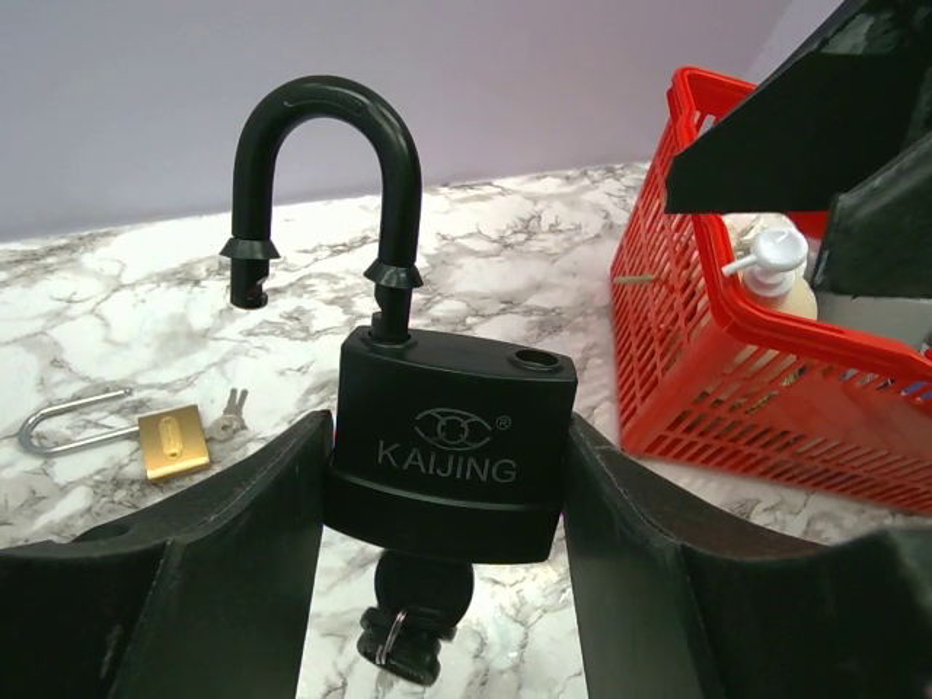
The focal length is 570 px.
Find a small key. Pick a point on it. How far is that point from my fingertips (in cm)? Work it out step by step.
Where the fingertips would meet: pixel (445, 428), depth ≈ 14.9 cm
Small key: pixel (230, 423), depth ≈ 48.1 cm
Forward = object depth - fingertip depth = 48.1 - 14.9 = 33.2 cm
Right of the fingertips ≈ -19.6 cm
Down from the fingertips ≈ 3.8 cm
Distance = √(forward² + right² + down²) = √(33.2² + (-19.6)² + 3.8²) = 38.7 cm
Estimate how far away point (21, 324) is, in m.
0.49
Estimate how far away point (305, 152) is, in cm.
61.9
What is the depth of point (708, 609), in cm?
5.7
